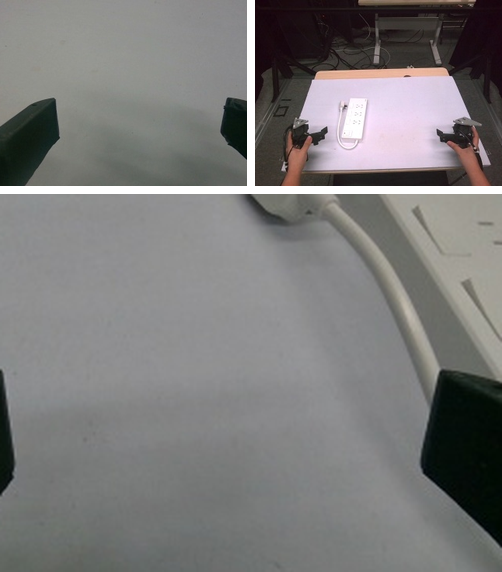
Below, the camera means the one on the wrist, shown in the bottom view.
Please tell me the depth of the strip near (497,252) as seen from the camera.
Answer:
20 cm
Which one is more distant from the lens: the point at (333,268) or the point at (391,512)?
Answer:
The point at (333,268)
How much is the distance from the point at (336,321) to the strip near (497,252)?
Answer:
7 cm
Please determine how far apart the point at (150,264) and the point at (333,268) are.
Answer:
8 cm
